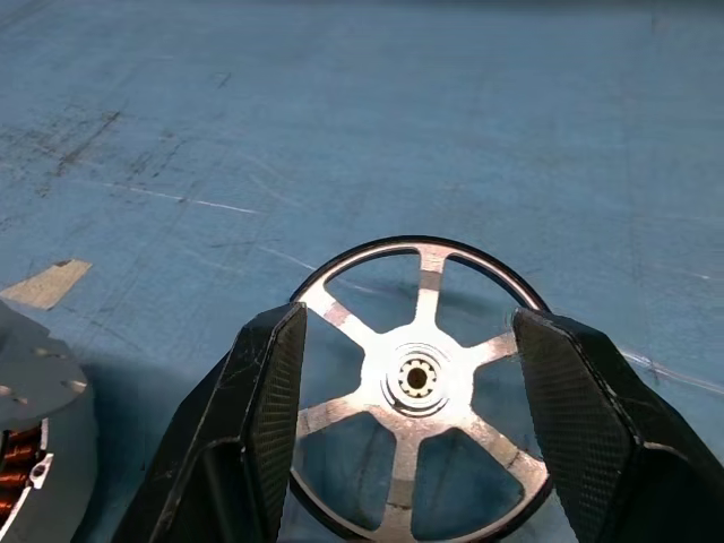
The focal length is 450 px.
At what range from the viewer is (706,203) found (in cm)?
18.8

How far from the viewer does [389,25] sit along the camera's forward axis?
29.4cm

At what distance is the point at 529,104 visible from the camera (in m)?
0.23

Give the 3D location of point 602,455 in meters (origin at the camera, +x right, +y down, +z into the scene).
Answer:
(0.038, 0.028, 0.069)

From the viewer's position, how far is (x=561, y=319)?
9.2 centimetres

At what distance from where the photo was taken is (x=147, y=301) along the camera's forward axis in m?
0.17

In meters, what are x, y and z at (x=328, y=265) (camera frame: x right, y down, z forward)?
(-0.009, -0.002, 0.127)

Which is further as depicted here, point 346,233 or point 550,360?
point 346,233

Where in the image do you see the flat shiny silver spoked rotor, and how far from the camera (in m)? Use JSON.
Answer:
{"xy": [421, 379], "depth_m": 0.114}

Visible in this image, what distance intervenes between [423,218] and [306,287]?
0.266ft

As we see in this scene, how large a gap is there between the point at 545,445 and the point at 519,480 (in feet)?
0.07

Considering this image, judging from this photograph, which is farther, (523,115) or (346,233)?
(523,115)

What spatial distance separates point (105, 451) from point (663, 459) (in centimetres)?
14.9

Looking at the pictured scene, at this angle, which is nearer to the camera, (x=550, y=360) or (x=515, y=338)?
(x=550, y=360)

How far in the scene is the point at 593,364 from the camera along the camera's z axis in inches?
2.92

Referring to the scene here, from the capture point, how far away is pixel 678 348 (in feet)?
0.49

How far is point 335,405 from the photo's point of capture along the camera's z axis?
4.50 inches

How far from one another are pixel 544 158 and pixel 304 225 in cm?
11.7
